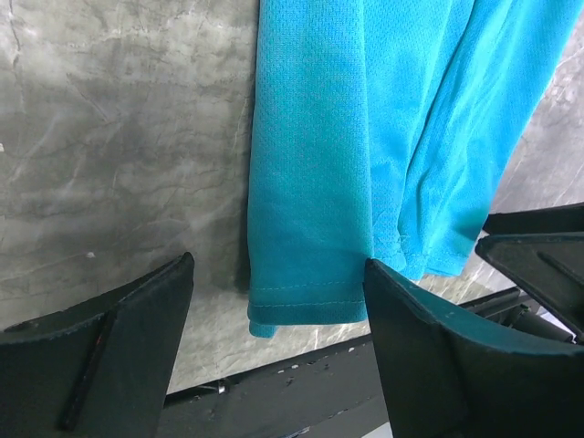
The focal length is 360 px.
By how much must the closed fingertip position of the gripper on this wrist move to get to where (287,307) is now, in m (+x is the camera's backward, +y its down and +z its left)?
(-0.006, 0.020, -0.005)

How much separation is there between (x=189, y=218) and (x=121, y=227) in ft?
0.084

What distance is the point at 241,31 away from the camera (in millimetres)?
127

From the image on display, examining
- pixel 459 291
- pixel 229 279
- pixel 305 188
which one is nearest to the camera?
pixel 305 188

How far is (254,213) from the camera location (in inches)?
5.82

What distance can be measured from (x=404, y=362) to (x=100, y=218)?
10.9 centimetres

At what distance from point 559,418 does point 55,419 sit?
8.4 cm

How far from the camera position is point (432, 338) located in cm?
7.6

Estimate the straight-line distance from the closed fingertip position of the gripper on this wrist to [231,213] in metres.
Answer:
0.029

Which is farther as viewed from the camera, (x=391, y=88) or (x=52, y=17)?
(x=391, y=88)

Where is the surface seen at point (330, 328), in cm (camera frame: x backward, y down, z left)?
(-23.5, 7.0, -2.6)

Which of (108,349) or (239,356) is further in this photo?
(239,356)

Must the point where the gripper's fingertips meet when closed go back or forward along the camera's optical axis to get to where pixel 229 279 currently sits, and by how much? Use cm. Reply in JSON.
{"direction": "forward", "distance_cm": 2.0}

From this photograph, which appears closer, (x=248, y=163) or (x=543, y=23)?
(x=248, y=163)

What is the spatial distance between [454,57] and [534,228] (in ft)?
0.498

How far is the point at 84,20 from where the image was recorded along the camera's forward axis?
100 millimetres

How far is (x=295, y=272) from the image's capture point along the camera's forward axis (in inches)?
6.10

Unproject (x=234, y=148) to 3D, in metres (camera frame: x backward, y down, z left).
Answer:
(-0.143, -0.029, 0.023)

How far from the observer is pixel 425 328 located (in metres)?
0.080

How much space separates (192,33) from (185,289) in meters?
0.092

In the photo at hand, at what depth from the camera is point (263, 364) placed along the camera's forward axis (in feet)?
0.688

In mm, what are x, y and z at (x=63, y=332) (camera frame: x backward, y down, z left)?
(-69, 22, 44)

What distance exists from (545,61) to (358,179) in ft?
0.586

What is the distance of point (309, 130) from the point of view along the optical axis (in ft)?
0.455

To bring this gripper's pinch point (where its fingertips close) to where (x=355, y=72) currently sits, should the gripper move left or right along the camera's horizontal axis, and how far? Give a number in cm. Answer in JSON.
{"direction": "right", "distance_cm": 3.0}

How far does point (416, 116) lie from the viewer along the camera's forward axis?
0.186 metres

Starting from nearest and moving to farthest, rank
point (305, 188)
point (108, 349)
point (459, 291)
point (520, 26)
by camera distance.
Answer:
point (108, 349) < point (305, 188) < point (520, 26) < point (459, 291)
